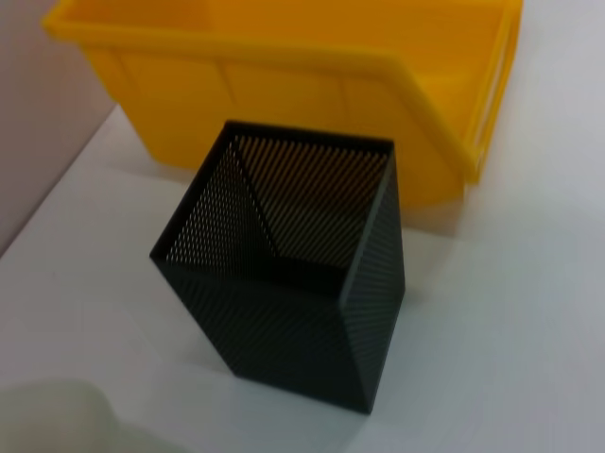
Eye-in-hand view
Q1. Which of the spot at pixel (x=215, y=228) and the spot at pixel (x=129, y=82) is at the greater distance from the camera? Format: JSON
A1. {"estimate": "spot at pixel (x=129, y=82)"}

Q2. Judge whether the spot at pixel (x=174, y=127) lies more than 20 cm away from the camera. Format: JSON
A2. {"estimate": true}

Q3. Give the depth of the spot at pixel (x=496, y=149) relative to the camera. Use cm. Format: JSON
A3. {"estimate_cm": 34.4}

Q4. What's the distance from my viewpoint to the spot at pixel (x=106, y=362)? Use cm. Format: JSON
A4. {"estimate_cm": 30.7}

